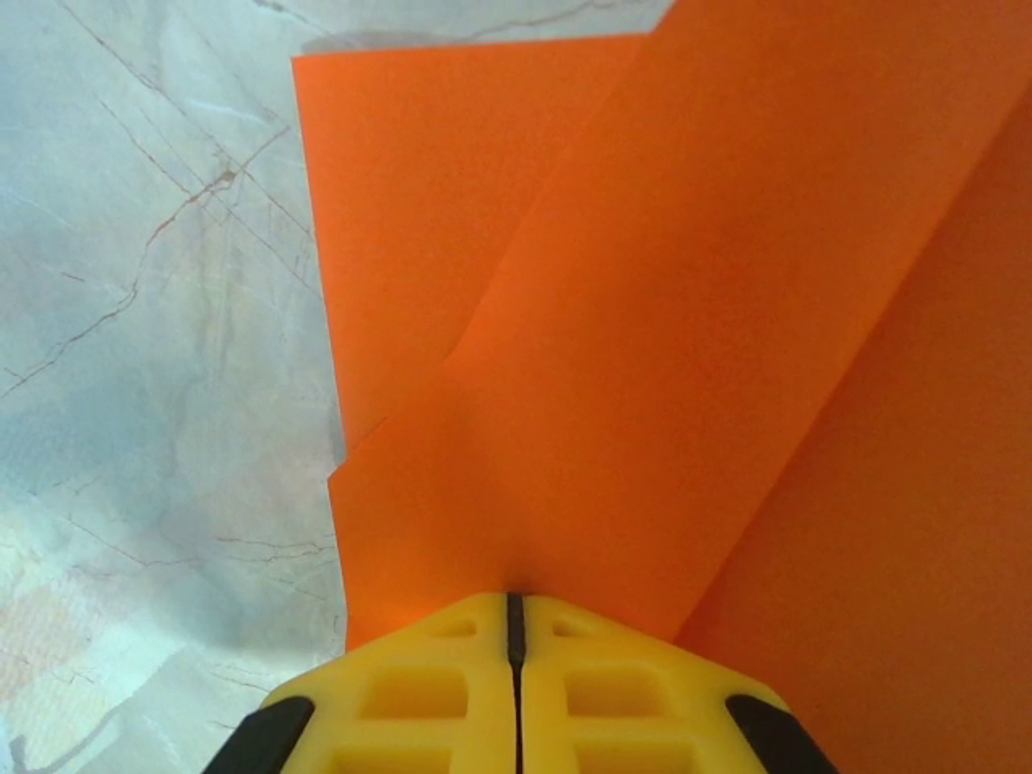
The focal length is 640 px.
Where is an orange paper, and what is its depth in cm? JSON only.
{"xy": [615, 258], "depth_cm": 6.5}
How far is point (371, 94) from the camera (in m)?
0.07
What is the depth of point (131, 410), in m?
0.13
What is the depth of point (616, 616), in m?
0.08
